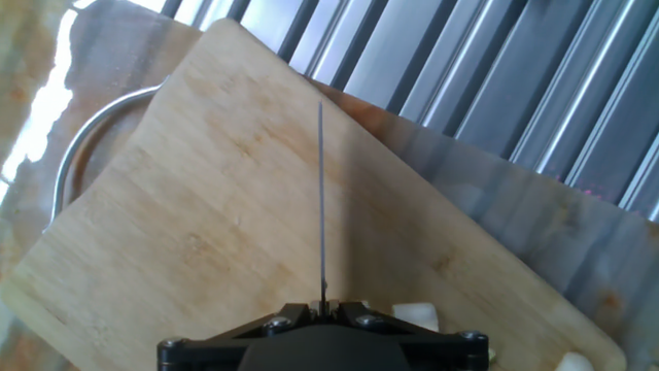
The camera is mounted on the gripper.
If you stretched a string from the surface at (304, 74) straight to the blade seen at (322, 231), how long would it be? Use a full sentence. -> The vector from the surface at (304, 74) to the blade seen at (322, 231) has a length of 10.2 centimeters.
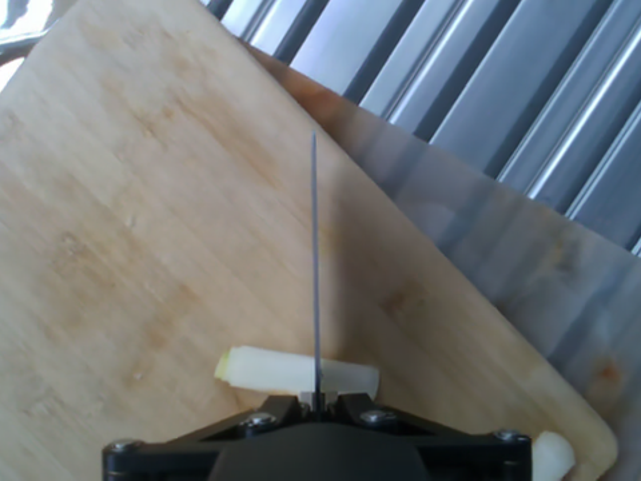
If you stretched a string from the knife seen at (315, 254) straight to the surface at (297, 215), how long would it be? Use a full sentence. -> The vector from the knife seen at (315, 254) to the surface at (297, 215) has a length of 2.0 centimeters.
